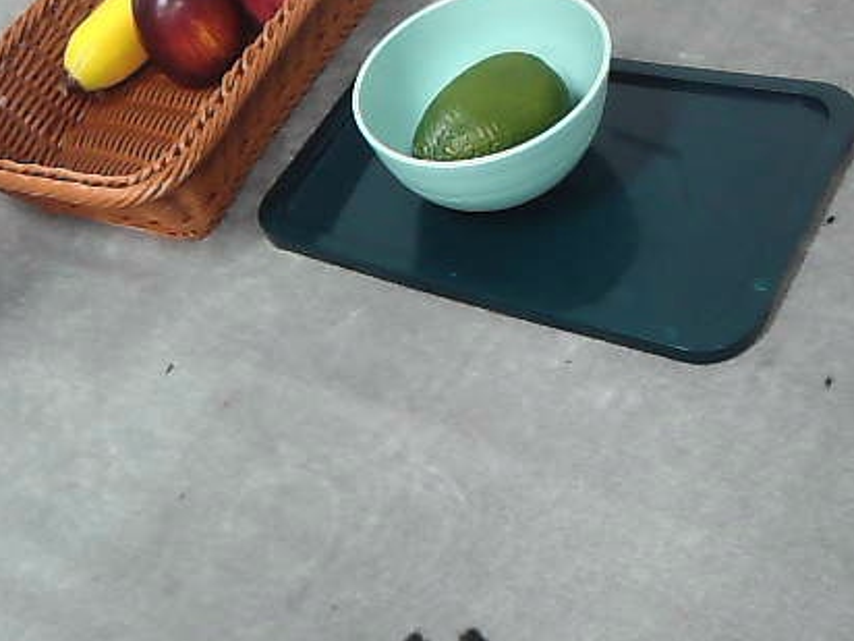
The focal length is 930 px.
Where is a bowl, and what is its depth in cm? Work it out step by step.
Location: (380, 110)
Edges: (353, 97), (604, 97)
Size in the image = 604 - 353 = 251 px
True size: about 11.5 cm
Distance = focal length * true size / size in the image = 930 * 11.5 / 251 = 42.6 cm
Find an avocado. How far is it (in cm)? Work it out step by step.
Location: (490, 102)
Edges: (413, 142), (556, 76)
Size in the image = sqrt((556 - 413)^2 + (142 - 76)^2) = 157 px
True size: about 7.2 cm
Distance = focal length * true size / size in the image = 930 * 7.2 / 157 = 42.6 cm
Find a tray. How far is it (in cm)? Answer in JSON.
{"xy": [693, 212], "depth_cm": 42.3}
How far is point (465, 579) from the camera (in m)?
0.359
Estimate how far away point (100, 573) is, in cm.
40.4
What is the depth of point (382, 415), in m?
0.411
